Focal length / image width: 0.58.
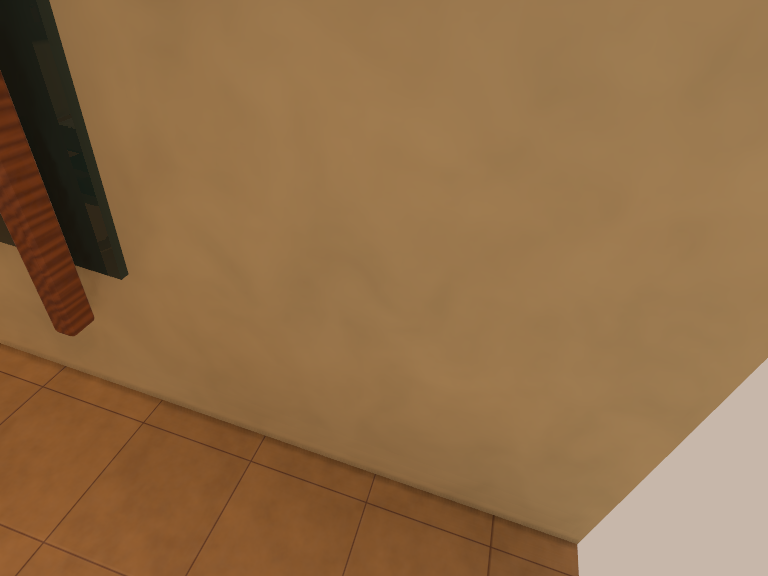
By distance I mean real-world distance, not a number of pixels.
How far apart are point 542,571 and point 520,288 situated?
1446 millimetres

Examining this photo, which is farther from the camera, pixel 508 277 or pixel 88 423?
pixel 88 423

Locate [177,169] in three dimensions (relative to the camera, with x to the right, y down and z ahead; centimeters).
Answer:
(-67.1, -38.5, 146.6)

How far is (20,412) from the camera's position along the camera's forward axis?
2.25m

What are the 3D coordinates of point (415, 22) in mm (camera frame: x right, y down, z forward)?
(72, -604, 1027)

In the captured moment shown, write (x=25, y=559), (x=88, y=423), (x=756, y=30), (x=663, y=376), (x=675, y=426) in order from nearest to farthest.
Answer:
1. (x=756, y=30)
2. (x=663, y=376)
3. (x=675, y=426)
4. (x=25, y=559)
5. (x=88, y=423)

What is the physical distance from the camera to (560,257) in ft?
4.18

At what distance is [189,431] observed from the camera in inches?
90.34

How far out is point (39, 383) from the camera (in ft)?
7.83

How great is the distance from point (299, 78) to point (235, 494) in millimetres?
1818

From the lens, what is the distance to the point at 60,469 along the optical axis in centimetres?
206.8

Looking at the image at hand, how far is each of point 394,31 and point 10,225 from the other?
1.46m

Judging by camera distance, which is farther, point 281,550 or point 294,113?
point 281,550

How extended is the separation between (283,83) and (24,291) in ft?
5.99

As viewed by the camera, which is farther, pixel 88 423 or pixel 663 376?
pixel 88 423

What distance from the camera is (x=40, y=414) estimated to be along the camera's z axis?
2257 mm

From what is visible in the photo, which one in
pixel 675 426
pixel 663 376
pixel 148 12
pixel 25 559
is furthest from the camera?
pixel 25 559

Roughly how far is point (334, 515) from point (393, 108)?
178.3cm

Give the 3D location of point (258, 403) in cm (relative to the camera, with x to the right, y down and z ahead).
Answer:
(-60.3, 55.5, 216.9)

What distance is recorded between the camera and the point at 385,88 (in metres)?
1.13

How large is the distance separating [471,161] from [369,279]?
0.53 metres

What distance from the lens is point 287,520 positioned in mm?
2032

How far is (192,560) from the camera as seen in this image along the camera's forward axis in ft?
6.12
